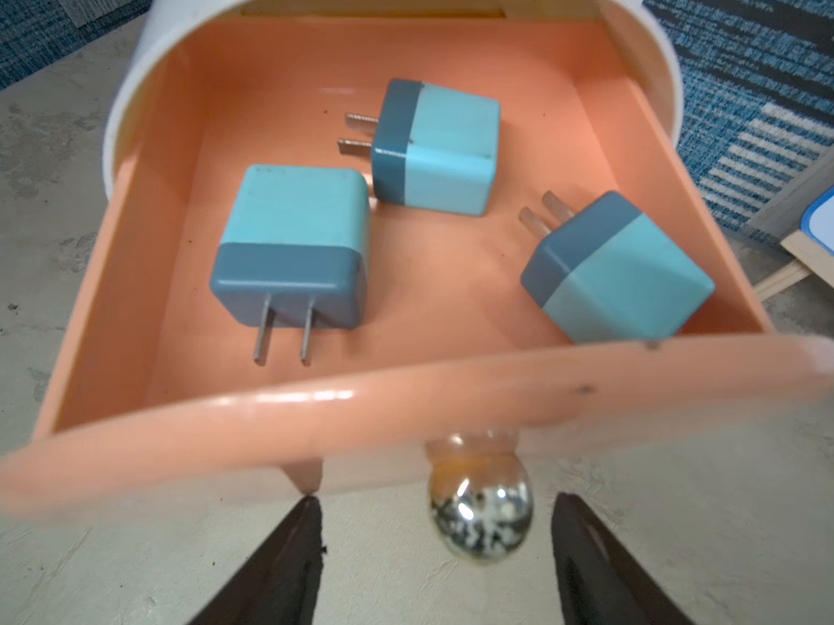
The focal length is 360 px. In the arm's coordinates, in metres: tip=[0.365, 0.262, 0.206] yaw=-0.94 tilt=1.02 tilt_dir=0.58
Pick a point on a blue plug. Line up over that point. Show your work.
Blue plug: pixel (430, 151)
Where the gripper would land: (417, 539)
Error right in the picture ~ -0.008 m (measured in the arm's xy plane; from this camera angle, the point appears right of the landing spot)
Error up in the picture ~ 0.098 m
Picture right, in the arm's axes = (cos(yaw), sin(yaw)) = (cos(-0.94), sin(-0.94)) = (0.590, -0.808)
Picture up, in the arm's axes = (-sin(yaw), cos(yaw)) = (0.808, 0.590)
Move = error right * picture right + error up * picture up = -0.008 * (0.590, -0.808) + 0.098 * (0.808, 0.590) = (0.074, 0.064) m
New position = tip + move = (0.365, 0.262) + (0.074, 0.064) = (0.439, 0.326) m
Distance to move = sqrt(0.074**2 + 0.064**2) = 0.098 m
Already lined up (within 0.02 m)? 0.098 >= 0.02, so no
